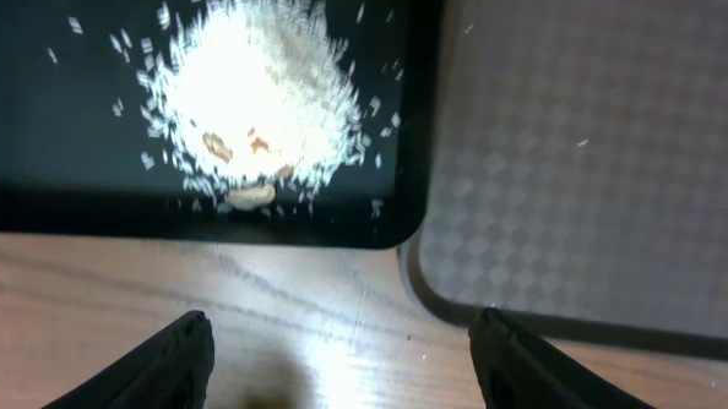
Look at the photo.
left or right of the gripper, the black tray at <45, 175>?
Left
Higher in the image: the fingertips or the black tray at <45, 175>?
The black tray at <45, 175>
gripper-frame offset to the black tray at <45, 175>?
Left by 6.8 inches, down by 0.9 inches, forward by 5.5 inches
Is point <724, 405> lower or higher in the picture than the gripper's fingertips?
Lower
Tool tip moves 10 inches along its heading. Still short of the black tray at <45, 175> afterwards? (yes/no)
No
